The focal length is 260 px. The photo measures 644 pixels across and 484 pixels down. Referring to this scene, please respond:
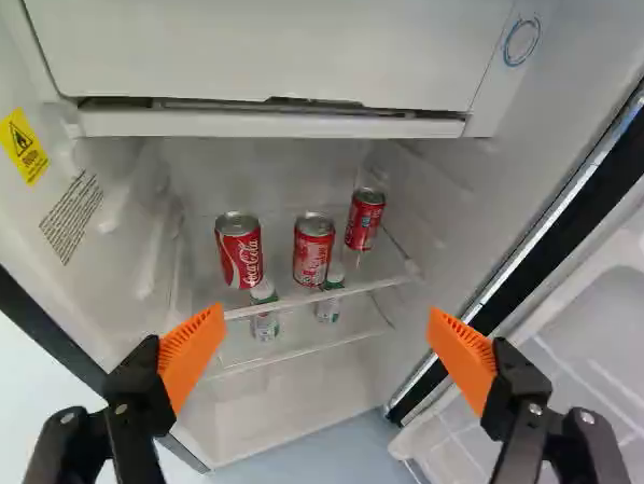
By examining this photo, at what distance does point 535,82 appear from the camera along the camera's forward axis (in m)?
0.248

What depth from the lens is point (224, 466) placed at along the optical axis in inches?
19.60

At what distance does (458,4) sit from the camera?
198mm

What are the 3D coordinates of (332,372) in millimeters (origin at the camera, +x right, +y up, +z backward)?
(29, -347, -656)

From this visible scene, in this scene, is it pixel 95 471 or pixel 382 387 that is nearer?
pixel 95 471

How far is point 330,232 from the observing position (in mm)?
341

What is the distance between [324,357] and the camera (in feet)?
2.120

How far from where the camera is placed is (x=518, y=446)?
0.269 feet

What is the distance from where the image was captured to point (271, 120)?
212mm

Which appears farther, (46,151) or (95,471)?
(46,151)

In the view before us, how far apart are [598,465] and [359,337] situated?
47.2cm

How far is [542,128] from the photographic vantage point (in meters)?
0.248

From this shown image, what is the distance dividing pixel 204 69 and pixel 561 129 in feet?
1.009

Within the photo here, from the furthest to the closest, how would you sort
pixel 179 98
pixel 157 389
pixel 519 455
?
pixel 179 98 → pixel 157 389 → pixel 519 455

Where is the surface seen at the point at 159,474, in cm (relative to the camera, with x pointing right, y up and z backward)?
(-5.2, -7.4, -7.7)

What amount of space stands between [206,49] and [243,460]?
679mm

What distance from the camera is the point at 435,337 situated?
0.548 ft

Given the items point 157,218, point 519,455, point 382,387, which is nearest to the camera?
point 519,455

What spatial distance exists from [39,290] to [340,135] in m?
0.241

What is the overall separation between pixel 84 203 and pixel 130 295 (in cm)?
9.4

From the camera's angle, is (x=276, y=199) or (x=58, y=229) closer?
(x=58, y=229)

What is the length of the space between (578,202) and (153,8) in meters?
0.364

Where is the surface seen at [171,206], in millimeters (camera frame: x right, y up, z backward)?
(-246, 57, -433)
